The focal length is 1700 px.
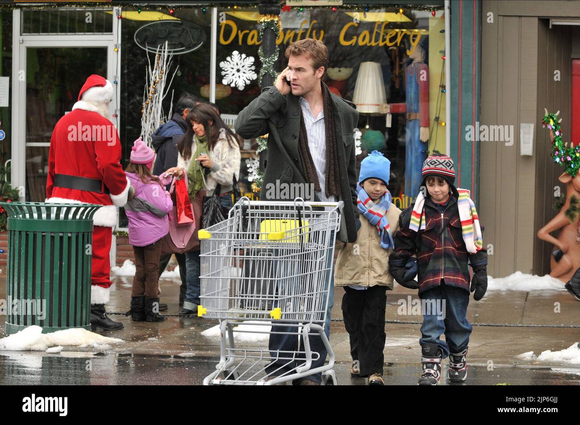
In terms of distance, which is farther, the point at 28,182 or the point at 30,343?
the point at 28,182

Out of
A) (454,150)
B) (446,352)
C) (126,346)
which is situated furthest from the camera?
(454,150)

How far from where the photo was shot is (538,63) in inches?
856

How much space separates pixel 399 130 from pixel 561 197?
2.59 meters

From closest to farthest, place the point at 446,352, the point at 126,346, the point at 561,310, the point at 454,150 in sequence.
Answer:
the point at 446,352
the point at 126,346
the point at 561,310
the point at 454,150

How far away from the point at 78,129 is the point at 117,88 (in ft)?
29.7

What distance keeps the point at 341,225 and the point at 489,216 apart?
10.9 m

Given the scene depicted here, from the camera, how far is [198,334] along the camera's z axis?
52.0 ft

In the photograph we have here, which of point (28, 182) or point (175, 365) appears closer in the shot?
point (175, 365)

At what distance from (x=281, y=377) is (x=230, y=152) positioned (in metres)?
8.18

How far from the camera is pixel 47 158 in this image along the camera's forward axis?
25219 millimetres

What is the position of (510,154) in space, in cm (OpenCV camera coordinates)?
(283, -74, 2181)

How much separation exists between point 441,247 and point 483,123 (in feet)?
33.9

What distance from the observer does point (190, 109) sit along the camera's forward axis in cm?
1939

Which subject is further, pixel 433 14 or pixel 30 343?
pixel 433 14

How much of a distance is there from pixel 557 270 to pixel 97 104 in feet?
26.1

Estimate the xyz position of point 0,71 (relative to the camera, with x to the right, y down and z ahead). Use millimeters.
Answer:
(-4240, -2063, 24844)

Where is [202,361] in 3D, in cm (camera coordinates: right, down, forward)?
(-69, 118, 1345)

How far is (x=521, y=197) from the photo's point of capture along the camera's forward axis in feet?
71.6

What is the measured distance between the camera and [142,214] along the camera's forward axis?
55.4 ft

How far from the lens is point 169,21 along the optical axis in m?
23.9

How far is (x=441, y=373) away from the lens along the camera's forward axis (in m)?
12.7

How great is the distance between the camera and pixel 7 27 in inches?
976
